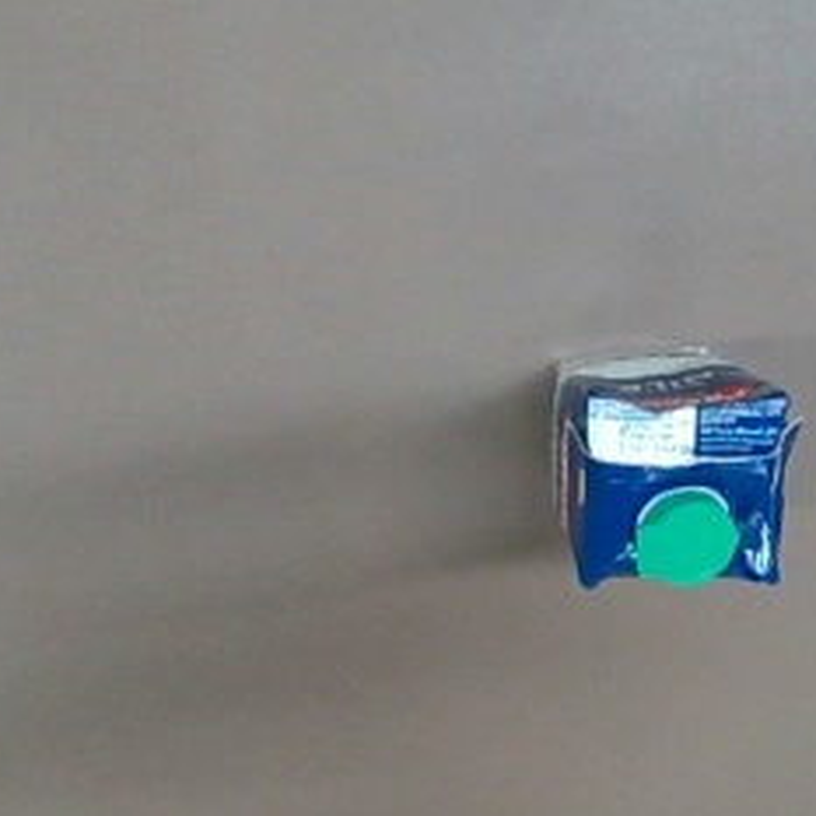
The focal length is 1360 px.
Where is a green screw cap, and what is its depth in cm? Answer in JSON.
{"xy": [688, 534], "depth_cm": 44.3}
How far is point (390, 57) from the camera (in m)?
0.63
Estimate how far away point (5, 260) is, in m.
0.65
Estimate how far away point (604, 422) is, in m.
0.45
